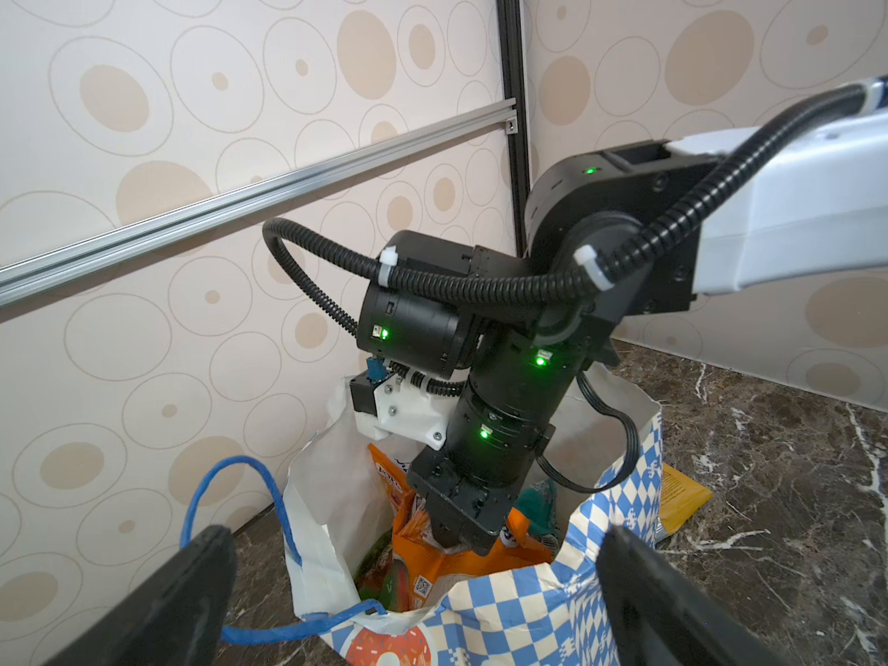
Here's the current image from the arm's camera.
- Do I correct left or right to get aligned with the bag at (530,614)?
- Right
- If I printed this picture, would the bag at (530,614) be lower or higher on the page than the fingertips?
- Lower
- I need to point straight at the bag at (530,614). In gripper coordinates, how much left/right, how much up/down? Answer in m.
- Right: 0.055 m, down: 0.109 m
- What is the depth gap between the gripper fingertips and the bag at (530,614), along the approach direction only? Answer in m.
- 0.041 m
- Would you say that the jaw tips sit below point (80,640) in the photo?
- No
